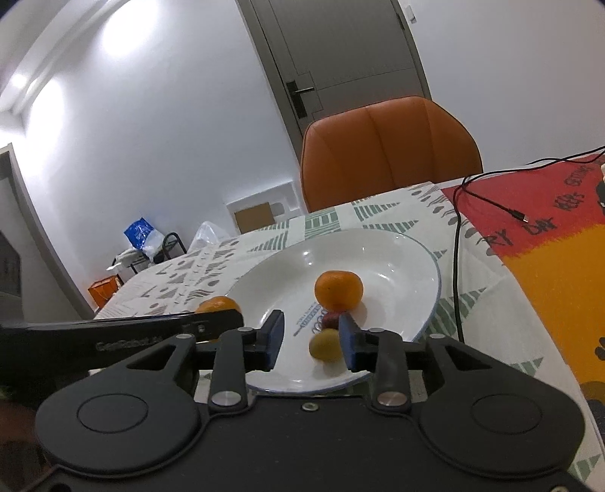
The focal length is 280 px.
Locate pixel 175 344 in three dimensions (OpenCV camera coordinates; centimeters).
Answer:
(-4.3, 3.0, 7.9)

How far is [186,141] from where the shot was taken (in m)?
1.60

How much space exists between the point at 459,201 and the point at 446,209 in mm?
58

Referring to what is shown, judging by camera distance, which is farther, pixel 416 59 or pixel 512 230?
pixel 416 59

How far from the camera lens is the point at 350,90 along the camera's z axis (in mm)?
1427

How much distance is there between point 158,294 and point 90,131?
2046 mm

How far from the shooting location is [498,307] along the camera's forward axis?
18.0cm

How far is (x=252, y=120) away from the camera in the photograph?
154.0 cm

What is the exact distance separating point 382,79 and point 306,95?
18.15 inches

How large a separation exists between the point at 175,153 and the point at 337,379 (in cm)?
187.3

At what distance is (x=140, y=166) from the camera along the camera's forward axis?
5.506 feet

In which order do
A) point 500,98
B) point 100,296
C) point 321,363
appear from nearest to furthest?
point 321,363 < point 500,98 < point 100,296

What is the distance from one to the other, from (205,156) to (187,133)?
19.9cm

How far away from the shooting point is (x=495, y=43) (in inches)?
23.94

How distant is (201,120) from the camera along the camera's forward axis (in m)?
1.54

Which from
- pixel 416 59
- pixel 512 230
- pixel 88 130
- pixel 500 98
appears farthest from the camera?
pixel 88 130

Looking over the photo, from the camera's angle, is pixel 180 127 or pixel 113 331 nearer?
pixel 113 331

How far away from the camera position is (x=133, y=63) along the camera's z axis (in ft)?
4.33

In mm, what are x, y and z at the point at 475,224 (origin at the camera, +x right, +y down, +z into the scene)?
(210, -32, 315)

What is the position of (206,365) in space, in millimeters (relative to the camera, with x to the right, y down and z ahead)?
(-35, 39, 84)

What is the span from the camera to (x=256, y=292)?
29.8cm

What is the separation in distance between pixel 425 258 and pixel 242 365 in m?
0.20
